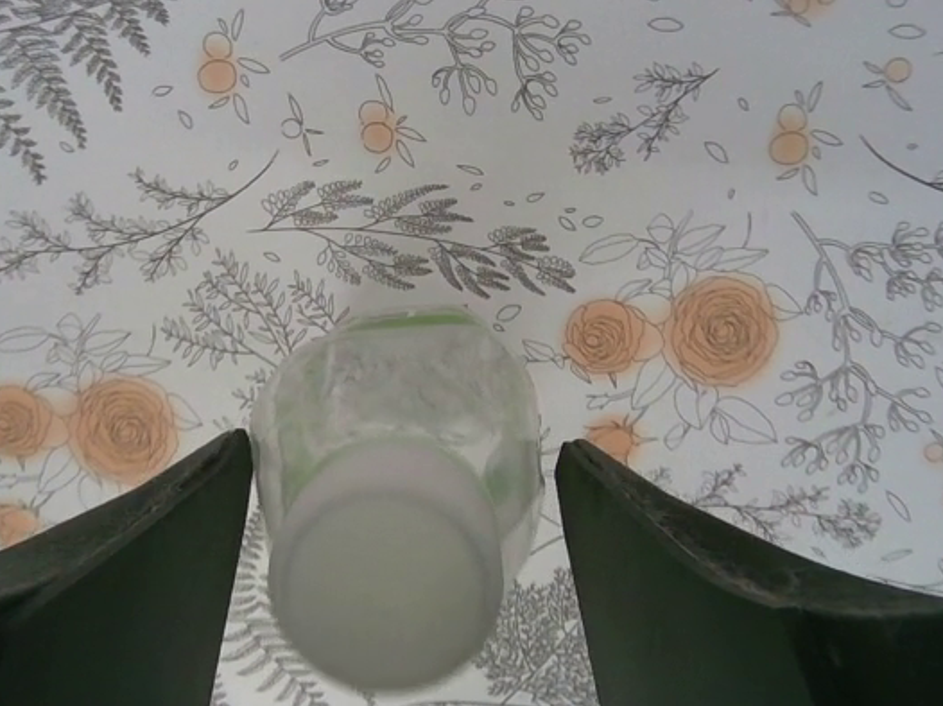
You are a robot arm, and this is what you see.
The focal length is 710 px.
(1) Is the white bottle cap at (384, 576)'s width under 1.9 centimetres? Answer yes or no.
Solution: No
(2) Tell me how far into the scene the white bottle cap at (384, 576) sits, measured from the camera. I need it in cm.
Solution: 9.4 centimetres
